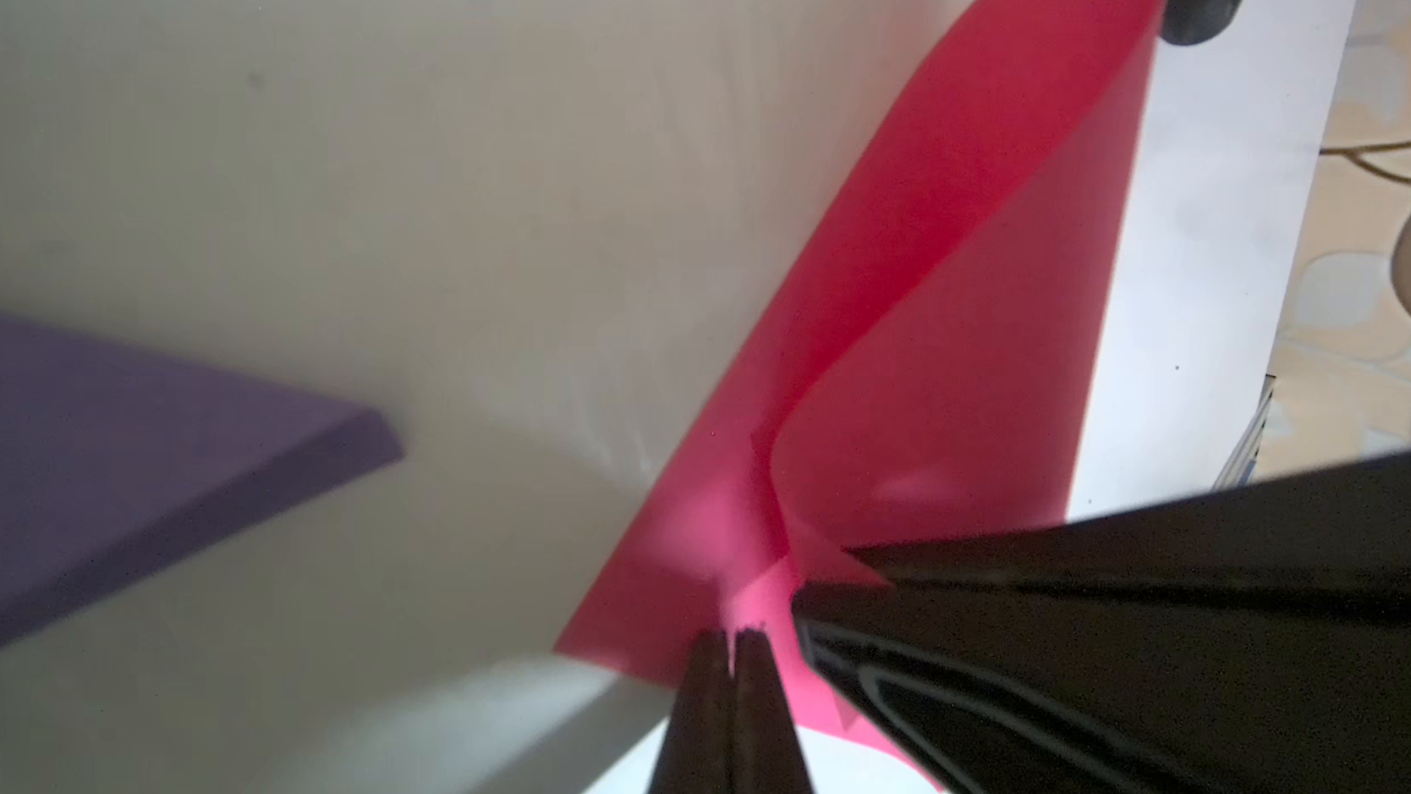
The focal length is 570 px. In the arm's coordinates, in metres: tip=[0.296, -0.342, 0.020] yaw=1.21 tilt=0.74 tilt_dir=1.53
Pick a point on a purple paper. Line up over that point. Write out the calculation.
Purple paper: at (104, 456)
Where the gripper would land: (706, 638)
Offset right in the picture ~ -0.063 m
Offset up in the picture ~ 0.053 m
Picture right, in the arm's axes = (cos(yaw), sin(yaw)) = (cos(1.21), sin(1.21)) = (0.353, 0.936)
Picture up, in the arm's axes = (-sin(yaw), cos(yaw)) = (-0.936, 0.353)
Move = offset right * picture right + offset up * picture up = -0.063 * (0.353, 0.936) + 0.053 * (-0.936, 0.353) = (-0.072, -0.040) m
New position = tip + move = (0.296, -0.342) + (-0.072, -0.040) = (0.224, -0.382) m
Distance to move = sqrt((-0.072)**2 + (-0.040)**2) = 0.082 m
Lined up to begin with (within 0.02 m)? 0.082 >= 0.02, so no
